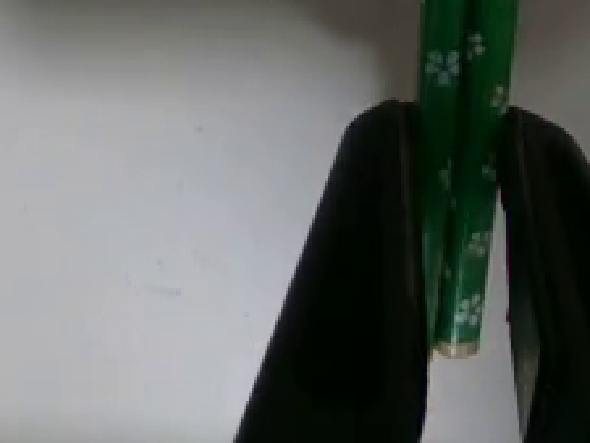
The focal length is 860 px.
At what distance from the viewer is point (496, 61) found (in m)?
0.116

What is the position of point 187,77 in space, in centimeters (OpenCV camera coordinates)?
(-1.7, -2.4, 14.4)

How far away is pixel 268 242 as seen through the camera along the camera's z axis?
0.160 m

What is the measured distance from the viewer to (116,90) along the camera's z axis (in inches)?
5.72

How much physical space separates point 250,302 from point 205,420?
0.115 feet

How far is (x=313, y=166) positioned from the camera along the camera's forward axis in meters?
0.151

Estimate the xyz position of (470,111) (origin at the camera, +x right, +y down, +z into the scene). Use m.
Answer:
(0.025, -0.016, 0.120)

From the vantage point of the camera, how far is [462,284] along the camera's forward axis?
0.130m

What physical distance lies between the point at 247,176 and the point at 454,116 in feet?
0.151

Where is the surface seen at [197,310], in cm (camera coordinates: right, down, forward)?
(-1.8, 1.7, 17.1)

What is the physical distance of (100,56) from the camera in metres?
0.143

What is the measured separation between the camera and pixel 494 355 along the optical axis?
6.50 inches

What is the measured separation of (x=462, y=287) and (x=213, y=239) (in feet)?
0.168

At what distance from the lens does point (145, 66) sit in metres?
0.143

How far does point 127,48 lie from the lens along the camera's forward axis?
5.57 inches
